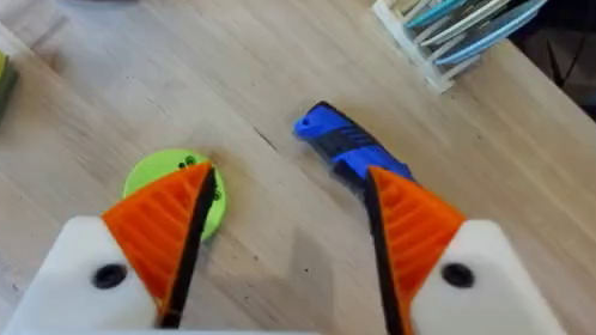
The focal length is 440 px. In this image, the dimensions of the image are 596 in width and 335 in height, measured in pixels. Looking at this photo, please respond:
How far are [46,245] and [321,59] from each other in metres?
0.318

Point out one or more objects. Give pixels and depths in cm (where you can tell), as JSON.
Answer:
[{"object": "green disc", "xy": [151, 174]}, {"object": "blue screwdriver", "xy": [347, 147], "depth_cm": 41.4}]

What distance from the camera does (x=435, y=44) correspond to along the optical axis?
481 millimetres

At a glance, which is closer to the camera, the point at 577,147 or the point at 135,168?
the point at 135,168

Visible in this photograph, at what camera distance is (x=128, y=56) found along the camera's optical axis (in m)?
0.409

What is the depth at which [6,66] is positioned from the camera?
36.0cm

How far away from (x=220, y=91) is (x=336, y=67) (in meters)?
0.130

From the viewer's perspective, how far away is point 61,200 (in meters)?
0.363

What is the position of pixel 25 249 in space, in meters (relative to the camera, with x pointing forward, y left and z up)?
(0.347, 0.223, -0.067)

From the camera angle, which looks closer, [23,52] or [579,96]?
[23,52]

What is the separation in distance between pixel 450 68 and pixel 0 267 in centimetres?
47.0

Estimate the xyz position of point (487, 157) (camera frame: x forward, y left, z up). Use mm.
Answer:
(503, -212, 11)

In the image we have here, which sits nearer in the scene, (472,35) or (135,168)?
(135,168)

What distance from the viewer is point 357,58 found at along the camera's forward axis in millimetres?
484

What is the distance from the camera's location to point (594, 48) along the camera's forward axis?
1753mm

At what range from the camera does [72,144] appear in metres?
0.376

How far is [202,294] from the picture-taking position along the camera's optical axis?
1.244 feet

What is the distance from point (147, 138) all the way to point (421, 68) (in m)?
0.307
